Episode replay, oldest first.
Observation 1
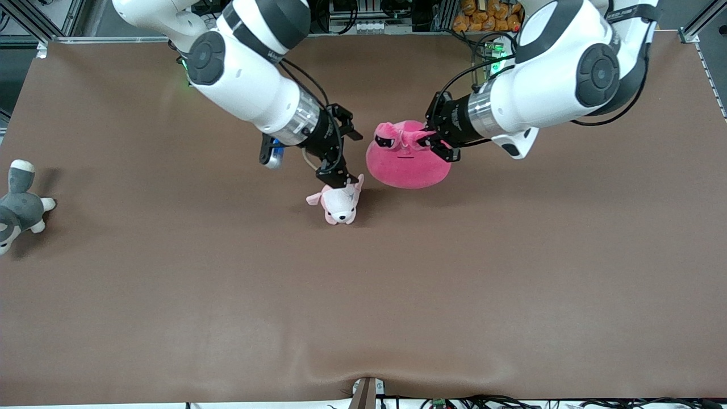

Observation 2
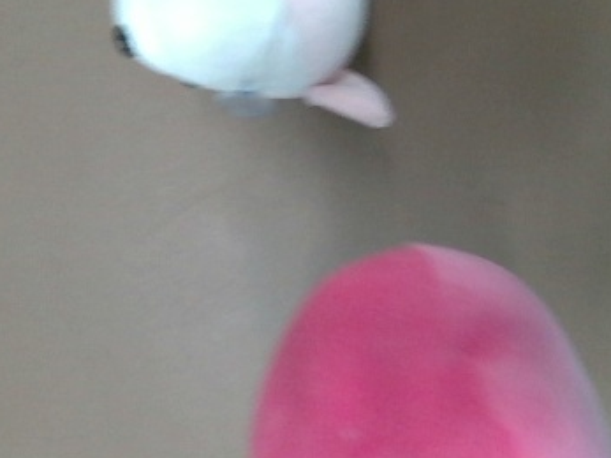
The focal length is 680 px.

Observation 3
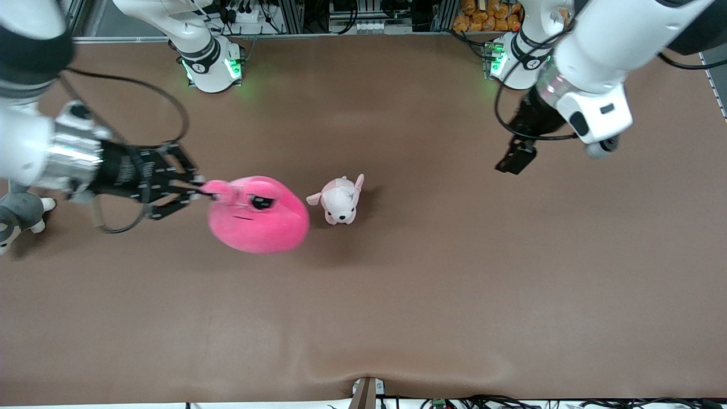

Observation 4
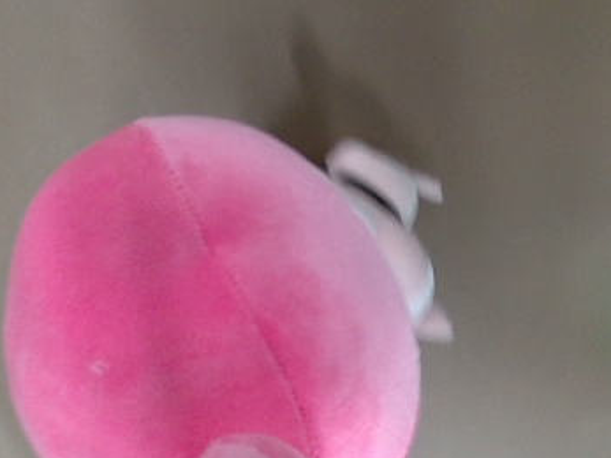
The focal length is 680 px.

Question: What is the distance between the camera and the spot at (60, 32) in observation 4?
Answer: Roughly 51.3 centimetres from the viewpoint.

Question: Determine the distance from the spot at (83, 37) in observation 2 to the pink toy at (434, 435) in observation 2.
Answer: 36.2 centimetres

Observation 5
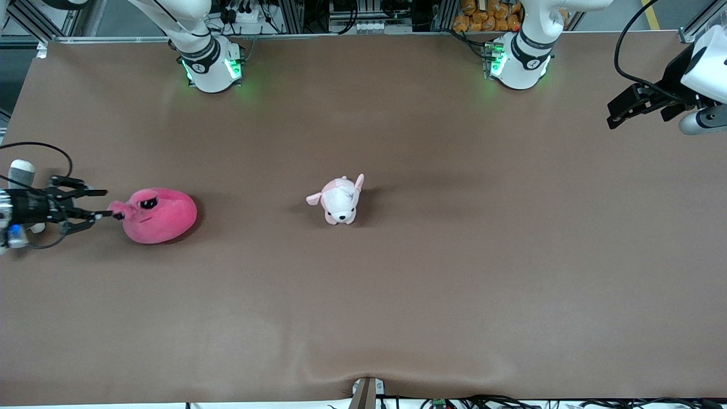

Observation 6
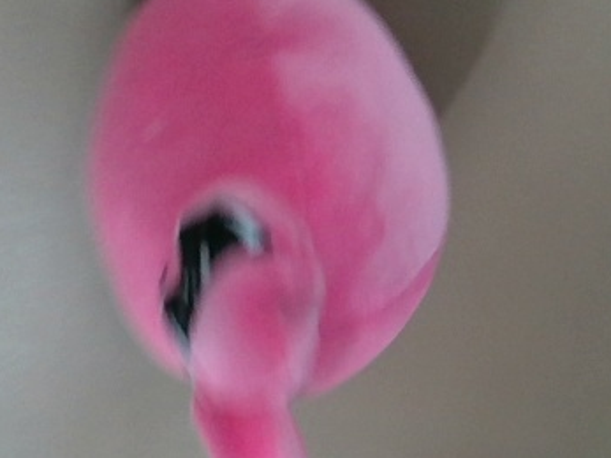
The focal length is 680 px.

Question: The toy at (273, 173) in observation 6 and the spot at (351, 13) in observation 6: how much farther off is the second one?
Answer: It's 4.1 centimetres farther away.

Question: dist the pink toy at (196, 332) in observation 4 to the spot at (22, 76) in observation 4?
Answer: Looks like 41.6 centimetres.

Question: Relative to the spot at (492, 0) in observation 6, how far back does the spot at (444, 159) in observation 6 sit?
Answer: 5.1 centimetres, approximately.

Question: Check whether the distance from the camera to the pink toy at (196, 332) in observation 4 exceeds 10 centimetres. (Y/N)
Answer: Y

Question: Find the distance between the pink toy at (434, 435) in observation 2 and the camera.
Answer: 20.5 centimetres from the camera.

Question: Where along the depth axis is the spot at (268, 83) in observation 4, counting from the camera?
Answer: I'd say 57.7 centimetres.

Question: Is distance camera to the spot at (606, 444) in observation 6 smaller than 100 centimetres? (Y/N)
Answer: Y

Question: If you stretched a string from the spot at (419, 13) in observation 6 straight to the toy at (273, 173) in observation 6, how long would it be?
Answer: Close to 14.9 centimetres.

